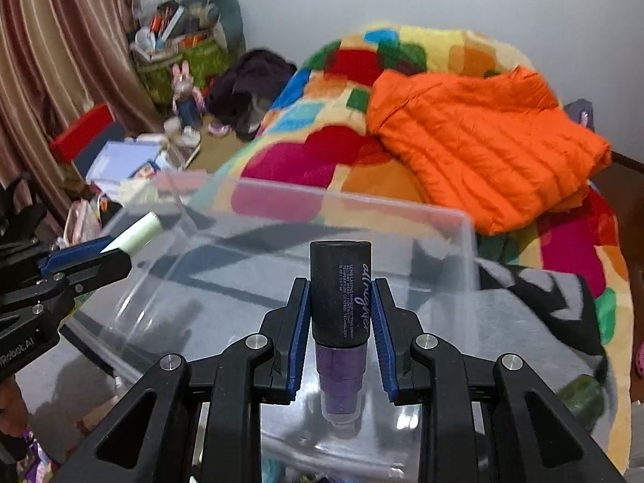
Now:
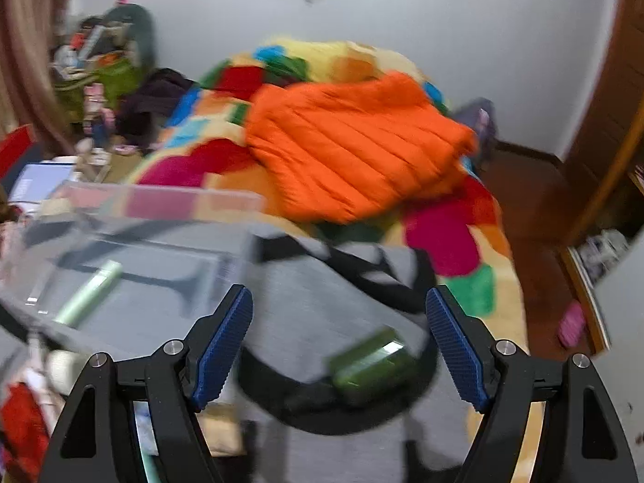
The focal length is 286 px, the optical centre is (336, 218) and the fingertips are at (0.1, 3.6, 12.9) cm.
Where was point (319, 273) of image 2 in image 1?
[508, 307]
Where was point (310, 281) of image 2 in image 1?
[500, 316]
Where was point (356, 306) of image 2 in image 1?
[544, 346]
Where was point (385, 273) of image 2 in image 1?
[564, 307]
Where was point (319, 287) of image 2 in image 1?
[510, 324]
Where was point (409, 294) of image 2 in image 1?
[585, 331]
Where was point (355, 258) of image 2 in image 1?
[535, 287]
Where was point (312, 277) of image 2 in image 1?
[501, 312]
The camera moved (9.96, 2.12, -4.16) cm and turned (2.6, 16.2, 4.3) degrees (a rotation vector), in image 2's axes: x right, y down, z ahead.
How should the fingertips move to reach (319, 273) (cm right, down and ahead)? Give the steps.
Same point in image 1: (508, 307)
Lens distortion: too large to triangulate
Estimated depth ≈ 25.0 cm
Right of the camera = (x − centre x) × depth / focal length = (319 − 336) × 25.0 / 286 = -1.5 cm
Down from the camera = (y − centre y) × depth / focal length = (273 − 218) × 25.0 / 286 = 4.8 cm
Offset = (right, down, depth) − fingertips = (-1.5, 4.8, 25.0) − (0.1, 3.6, 12.9) = (-1.6, 1.2, 12.1) cm
Between the fingers? no
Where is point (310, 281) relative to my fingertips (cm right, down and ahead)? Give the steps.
Same point in image 1: (500, 316)
Lens distortion: too large to triangulate
Estimated depth ≈ 24.7 cm
Right of the camera = (x − centre x) × depth / focal length = (310 − 336) × 24.7 / 286 = -2.2 cm
Down from the camera = (y − centre y) × depth / focal length = (281 − 218) × 24.7 / 286 = 5.4 cm
Offset = (right, down, depth) − fingertips = (-2.2, 5.4, 24.7) − (0.1, 3.6, 12.9) = (-2.3, 1.8, 11.8) cm
Between the fingers? no
